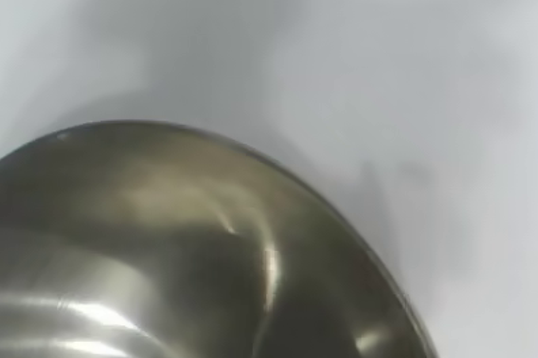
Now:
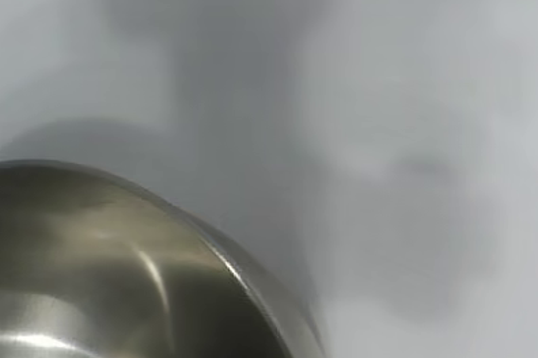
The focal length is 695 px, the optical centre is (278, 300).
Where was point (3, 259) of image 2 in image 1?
[82, 226]
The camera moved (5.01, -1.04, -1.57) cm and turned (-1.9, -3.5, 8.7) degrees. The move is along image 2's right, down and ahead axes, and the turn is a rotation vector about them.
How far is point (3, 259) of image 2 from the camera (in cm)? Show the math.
Match in image 1: (82, 226)
Lens distortion: small
Without the rotation = (82, 226) rotated by (1.9, 3.5, -8.7) degrees = (116, 231)
Shift in x = 116 - 3 = 113 px
Pixels from centre = 116 - 278 = -162 px
Depth = (focal length * move right - pixels from centre * move ahead) / shift = (695 * 5.01 - (-162) * (-1.57)) / 113 = (3481.95 - 254.34) / 113 = 3227.61 / 113 = 28.6 cm
